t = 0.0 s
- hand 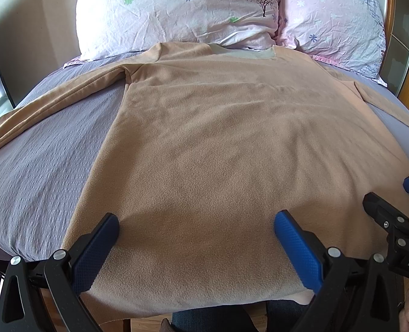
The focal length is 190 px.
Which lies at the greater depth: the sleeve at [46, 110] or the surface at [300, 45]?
My answer is the surface at [300, 45].
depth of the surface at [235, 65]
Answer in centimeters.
Roughly 23.5 centimeters from the viewpoint.
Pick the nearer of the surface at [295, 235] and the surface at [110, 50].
the surface at [295, 235]
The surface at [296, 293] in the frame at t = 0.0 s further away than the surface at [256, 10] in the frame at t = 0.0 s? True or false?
False
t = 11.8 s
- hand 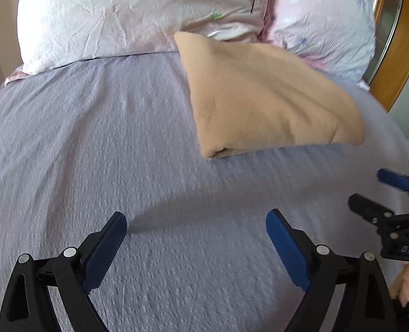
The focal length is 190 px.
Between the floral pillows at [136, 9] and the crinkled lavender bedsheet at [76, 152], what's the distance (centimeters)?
About 28.4 centimeters, straight-line.
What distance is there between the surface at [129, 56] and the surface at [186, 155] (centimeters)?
27.0 centimeters or so.
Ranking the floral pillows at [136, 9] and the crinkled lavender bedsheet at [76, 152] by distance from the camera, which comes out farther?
I'd go with the floral pillows.
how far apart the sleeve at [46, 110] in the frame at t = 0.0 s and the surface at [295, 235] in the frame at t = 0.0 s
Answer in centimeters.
Just about 31.6 centimeters.
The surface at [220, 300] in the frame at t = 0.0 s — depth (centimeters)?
Roughly 7.3 centimeters.
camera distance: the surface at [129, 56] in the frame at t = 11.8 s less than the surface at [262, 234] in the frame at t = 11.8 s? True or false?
False
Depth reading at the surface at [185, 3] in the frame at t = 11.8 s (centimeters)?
Looks like 25.7 centimeters.
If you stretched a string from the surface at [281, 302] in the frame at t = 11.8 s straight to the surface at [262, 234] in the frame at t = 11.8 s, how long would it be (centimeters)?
About 5.8 centimeters, straight-line.
